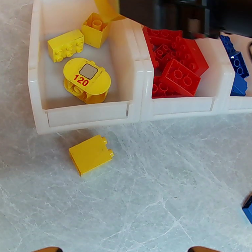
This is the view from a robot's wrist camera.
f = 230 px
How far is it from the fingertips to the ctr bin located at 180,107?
8.5 inches
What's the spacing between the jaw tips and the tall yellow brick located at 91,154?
6.2 inches
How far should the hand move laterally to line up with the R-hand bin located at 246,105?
right: 8.4 inches
